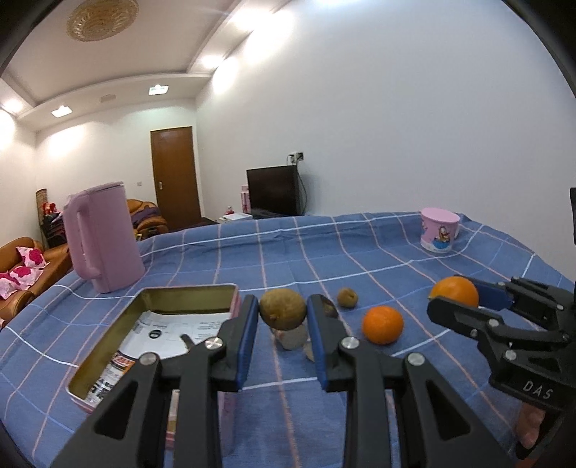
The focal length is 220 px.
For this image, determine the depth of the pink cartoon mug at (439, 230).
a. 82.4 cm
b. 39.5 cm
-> b
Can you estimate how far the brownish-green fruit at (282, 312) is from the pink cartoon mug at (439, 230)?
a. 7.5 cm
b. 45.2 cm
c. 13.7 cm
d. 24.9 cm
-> b
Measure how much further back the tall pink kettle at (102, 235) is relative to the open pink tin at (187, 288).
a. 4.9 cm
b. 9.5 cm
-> a
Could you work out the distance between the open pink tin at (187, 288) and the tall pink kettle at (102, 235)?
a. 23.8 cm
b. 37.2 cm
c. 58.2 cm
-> a
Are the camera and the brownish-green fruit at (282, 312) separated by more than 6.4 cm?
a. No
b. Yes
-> b
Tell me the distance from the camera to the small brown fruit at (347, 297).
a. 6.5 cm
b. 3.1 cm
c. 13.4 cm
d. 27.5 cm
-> d
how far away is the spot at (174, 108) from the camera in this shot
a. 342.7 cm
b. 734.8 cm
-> a
